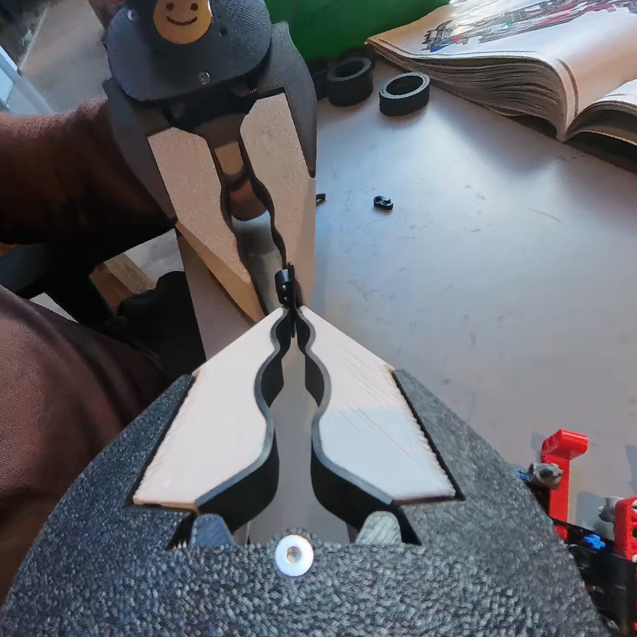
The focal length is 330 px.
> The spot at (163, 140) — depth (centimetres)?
It's about 15.2 centimetres away.
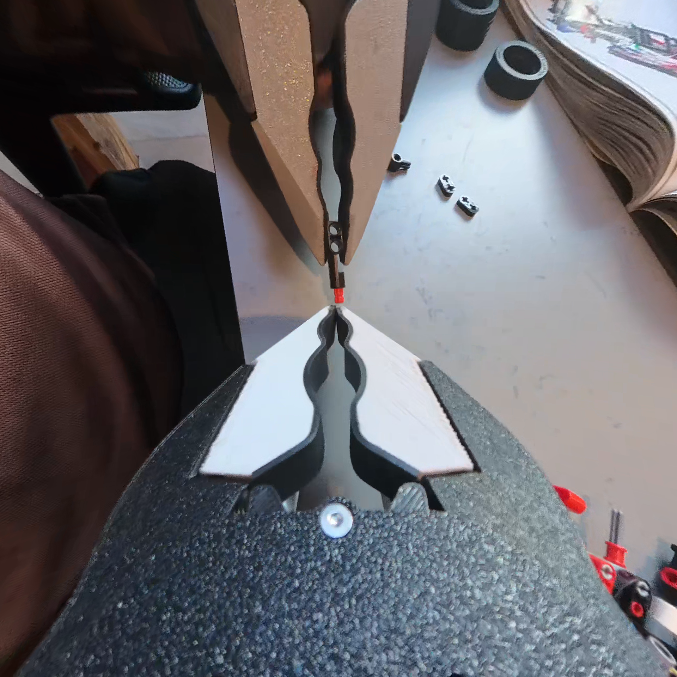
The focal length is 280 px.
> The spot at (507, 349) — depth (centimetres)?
It's about 17.0 centimetres away.
